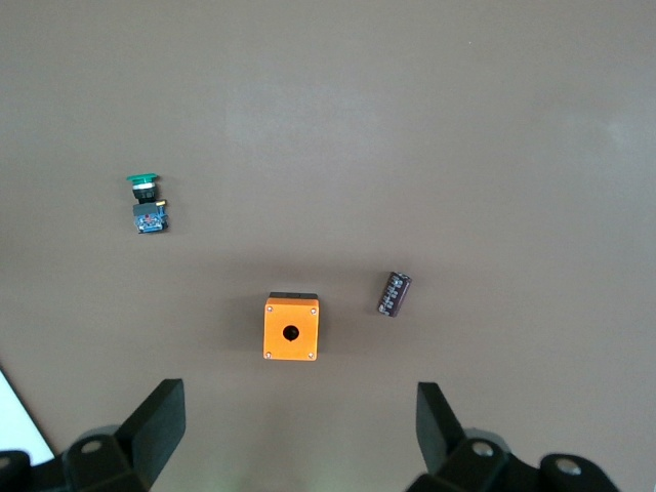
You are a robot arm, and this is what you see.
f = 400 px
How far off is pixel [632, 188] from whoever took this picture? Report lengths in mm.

It's 590mm away.

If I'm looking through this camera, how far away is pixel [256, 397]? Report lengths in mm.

620mm, roughly.

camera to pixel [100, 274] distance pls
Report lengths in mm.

Approximately 574mm.

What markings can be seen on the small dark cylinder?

It has pale printed markings along its side.

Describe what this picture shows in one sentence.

Two black gripper fingers reach in above a plain surface holding an orange box with a round hole, a green-capped push button with a blue base, and a small dark cylinder.

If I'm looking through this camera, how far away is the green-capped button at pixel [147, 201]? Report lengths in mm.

Depth: 536mm.

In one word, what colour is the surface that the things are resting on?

Grey

